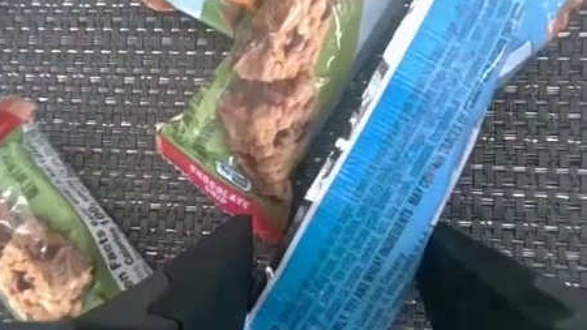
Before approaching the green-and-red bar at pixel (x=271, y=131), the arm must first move 1.6 centimeters to the left and 3.2 centimeters up.
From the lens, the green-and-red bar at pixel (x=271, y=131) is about 8.9 centimeters away.
